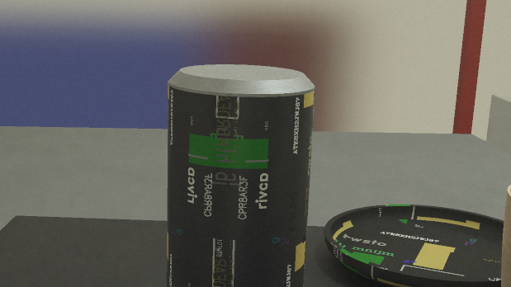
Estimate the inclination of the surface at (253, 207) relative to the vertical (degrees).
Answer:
Around 0°
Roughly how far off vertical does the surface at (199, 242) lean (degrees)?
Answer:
Around 0°
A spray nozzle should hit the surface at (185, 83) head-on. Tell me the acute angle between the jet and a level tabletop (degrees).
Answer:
Around 44°
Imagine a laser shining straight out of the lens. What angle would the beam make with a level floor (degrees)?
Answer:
Around 13°
